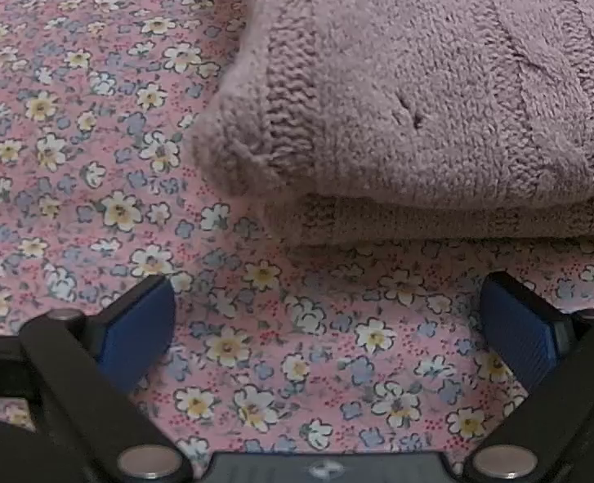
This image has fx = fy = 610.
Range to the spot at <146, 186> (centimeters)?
Approximately 17.2 cm.

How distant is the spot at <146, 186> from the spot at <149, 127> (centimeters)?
Approximately 2.2 cm.

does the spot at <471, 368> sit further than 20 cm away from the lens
No.

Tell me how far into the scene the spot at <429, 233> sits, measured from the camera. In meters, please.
Approximately 0.143 m.

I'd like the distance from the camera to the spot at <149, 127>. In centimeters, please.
Approximately 18.2 cm.

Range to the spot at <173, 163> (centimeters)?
Approximately 17.5 cm.

